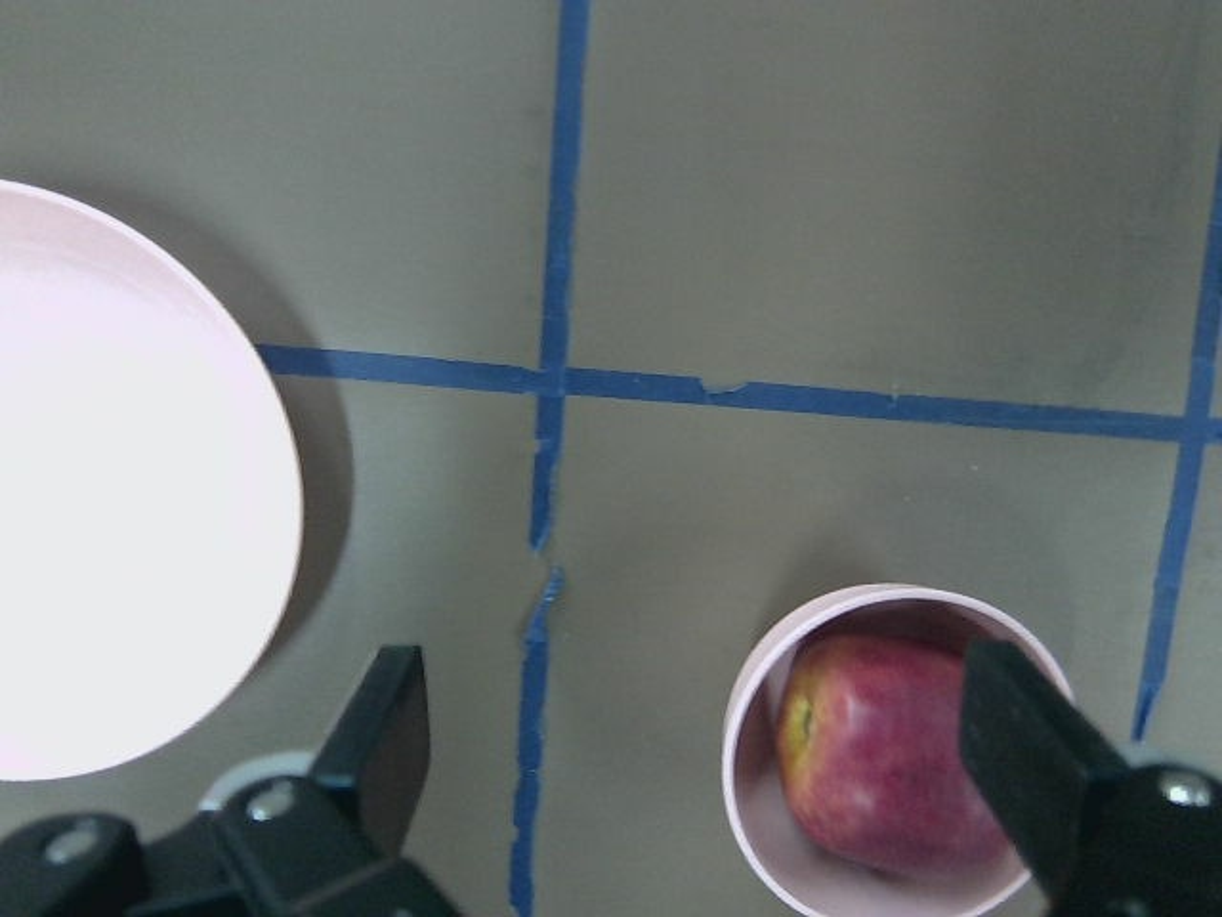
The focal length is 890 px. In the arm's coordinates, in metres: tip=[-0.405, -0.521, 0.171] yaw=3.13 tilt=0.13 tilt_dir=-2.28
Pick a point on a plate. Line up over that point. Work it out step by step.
Plate: at (149, 472)
Spot straight below the gripper: (629, 510)
Gap right in the picture ≈ -0.168 m
Gap up in the picture ≈ 0.018 m
Picture right, in the arm's axes = (cos(yaw), sin(yaw)) = (cos(3.13), sin(3.13)) = (-1.000, 0.012)
Picture up, in the arm's axes = (-sin(yaw), cos(yaw)) = (-0.012, -1.000)
Move = gap right · picture right + gap up · picture up = -0.168 · (-1.000, 0.012) + 0.018 · (-0.012, -1.000) = (0.168, -0.020) m
New position = tip + move = (-0.405, -0.521) + (0.168, -0.020) = (-0.237, -0.541) m
Distance to move = √(0.168² + (-0.020)²) = 0.169 m
Lined up to begin with (within 0.02 m)? 0.169 ≥ 0.02, so no
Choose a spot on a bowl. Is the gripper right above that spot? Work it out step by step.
Bowl: at (808, 877)
Spot straight below the gripper: (629, 510)
Gap right in the picture ≈ 0.056 m
Gap up in the picture ≈ -0.119 m
Picture right, in the arm's axes = (cos(yaw), sin(yaw)) = (cos(3.13), sin(3.13)) = (-1.000, 0.012)
Picture up, in the arm's axes = (-sin(yaw), cos(yaw)) = (-0.012, -1.000)
Move = gap right · picture right + gap up · picture up = 0.056 · (-1.000, 0.012) + (-0.119) · (-0.012, -1.000) = (-0.055, 0.120) m
New position = tip + move = (-0.405, -0.521) + (-0.055, 0.120) = (-0.460, -0.401) m
Distance to move = √((-0.055)² + 0.120²) = 0.132 m
Lined up (within 0.02 m)? 0.132 ≥ 0.02, so no
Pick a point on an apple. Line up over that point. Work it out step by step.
Apple: at (881, 791)
Spot straight below the gripper: (629, 510)
Gap right in the picture ≈ 0.075 m
Gap up in the picture ≈ -0.081 m
Picture right, in the arm's axes = (cos(yaw), sin(yaw)) = (cos(3.13), sin(3.13)) = (-1.000, 0.012)
Picture up, in the arm's axes = (-sin(yaw), cos(yaw)) = (-0.012, -1.000)
Move = gap right · picture right + gap up · picture up = 0.075 · (-1.000, 0.012) + (-0.081) · (-0.012, -1.000) = (-0.074, 0.082) m
New position = tip + move = (-0.405, -0.521) + (-0.074, 0.082) = (-0.479, -0.439) m
Distance to move = √((-0.074)² + 0.082²) = 0.110 m
Lined up to begin with (within 0.02 m)? 0.110 ≥ 0.02, so no
